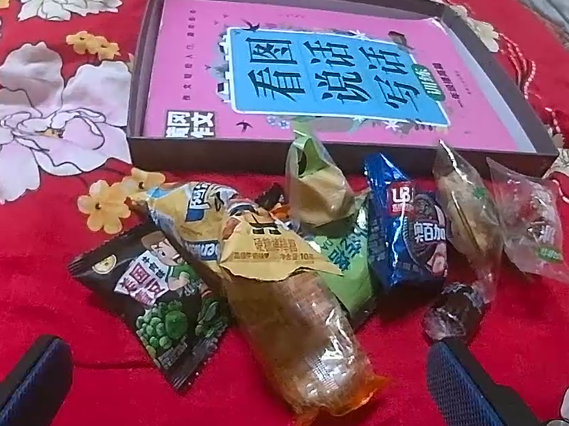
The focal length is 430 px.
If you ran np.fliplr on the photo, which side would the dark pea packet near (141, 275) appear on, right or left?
right
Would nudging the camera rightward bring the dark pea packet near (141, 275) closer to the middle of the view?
no
